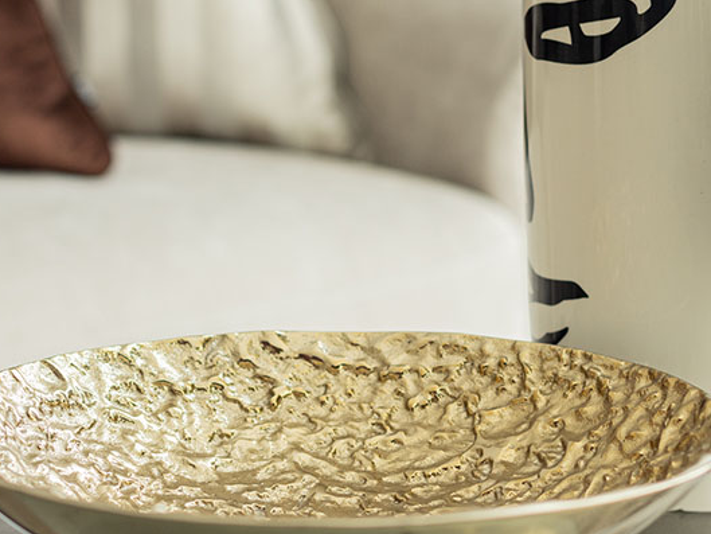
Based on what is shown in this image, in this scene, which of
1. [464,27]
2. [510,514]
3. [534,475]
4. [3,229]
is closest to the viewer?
[510,514]

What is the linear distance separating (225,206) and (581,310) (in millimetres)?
732

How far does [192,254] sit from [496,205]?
0.33 m

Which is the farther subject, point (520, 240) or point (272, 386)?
point (520, 240)

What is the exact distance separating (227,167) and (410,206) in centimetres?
19

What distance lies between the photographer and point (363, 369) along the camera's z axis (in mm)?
791

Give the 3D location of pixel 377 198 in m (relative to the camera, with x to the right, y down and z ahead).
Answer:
(0.02, -0.06, 1.55)

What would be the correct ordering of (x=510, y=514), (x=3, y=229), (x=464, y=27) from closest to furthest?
(x=510, y=514) → (x=3, y=229) → (x=464, y=27)

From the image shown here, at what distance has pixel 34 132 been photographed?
5.14ft

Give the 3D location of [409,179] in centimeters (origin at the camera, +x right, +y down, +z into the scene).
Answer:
(5, -8, 163)

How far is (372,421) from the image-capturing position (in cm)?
77

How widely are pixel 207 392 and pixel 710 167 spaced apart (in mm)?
244

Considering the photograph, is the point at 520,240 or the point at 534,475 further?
the point at 520,240

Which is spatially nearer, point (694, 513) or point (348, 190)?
point (694, 513)

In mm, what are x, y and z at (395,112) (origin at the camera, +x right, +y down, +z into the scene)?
(40, -154, 1712)

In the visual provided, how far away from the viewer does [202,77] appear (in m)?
1.76

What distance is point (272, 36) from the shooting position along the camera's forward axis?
5.73ft

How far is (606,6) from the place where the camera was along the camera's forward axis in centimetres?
75

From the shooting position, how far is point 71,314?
1.35 metres

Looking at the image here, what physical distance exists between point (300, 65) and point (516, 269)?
35 centimetres

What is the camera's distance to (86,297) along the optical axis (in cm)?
136

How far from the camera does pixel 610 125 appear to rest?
765 millimetres
